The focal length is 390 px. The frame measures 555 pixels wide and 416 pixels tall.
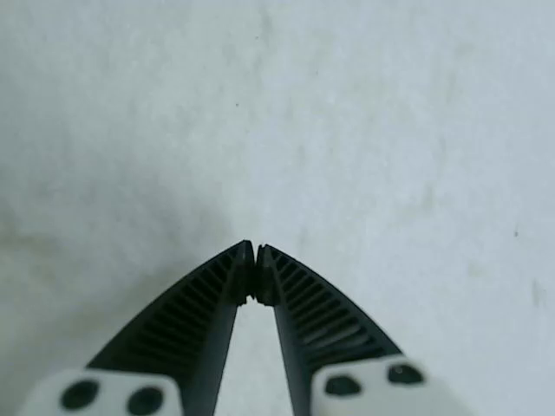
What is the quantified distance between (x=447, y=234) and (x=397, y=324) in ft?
0.177

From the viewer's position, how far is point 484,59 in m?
0.208

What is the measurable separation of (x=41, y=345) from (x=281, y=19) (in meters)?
0.153

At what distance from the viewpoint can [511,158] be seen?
0.219m

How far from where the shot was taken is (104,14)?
13.8cm

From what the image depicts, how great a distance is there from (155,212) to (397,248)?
0.378 feet

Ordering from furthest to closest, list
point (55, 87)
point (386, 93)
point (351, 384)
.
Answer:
point (386, 93) > point (55, 87) > point (351, 384)

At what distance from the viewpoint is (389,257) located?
192 mm

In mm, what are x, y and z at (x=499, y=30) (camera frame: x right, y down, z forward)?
(115, -96, 212)

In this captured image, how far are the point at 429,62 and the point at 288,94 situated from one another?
7.9cm

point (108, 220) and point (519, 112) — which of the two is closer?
point (108, 220)

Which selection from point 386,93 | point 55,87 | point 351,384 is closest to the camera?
point 351,384

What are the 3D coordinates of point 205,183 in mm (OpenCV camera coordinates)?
(-32, -10, 155)

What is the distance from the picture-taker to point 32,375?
0.440ft

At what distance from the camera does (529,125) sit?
0.222 metres

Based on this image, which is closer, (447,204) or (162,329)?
(162,329)

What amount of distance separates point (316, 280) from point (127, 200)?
7.8 cm

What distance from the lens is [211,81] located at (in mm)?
154

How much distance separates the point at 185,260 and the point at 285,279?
5.5 cm

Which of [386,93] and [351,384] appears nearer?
[351,384]

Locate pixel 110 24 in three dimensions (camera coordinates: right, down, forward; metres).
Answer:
(-0.062, -0.065, 0.139)

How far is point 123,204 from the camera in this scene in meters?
0.143

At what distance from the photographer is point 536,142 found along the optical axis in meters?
0.225
